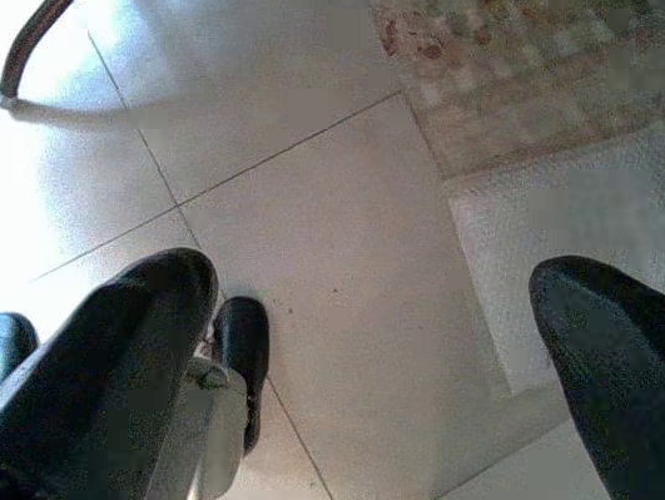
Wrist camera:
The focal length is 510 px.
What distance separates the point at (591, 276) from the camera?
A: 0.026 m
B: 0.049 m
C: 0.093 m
C: 0.093 m
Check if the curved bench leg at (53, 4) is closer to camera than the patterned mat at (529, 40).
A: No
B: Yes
B: Yes
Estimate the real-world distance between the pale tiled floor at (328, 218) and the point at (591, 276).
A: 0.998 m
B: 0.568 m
B: 0.568 m
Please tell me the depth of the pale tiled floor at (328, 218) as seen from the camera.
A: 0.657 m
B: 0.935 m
A: 0.657 m
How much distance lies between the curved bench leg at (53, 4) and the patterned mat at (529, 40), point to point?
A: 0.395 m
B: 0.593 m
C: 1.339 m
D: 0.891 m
B: 0.593 m
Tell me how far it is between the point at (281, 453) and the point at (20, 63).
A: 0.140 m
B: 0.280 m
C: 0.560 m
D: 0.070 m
C: 0.560 m
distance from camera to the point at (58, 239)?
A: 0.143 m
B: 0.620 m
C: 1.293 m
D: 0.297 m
B: 0.620 m
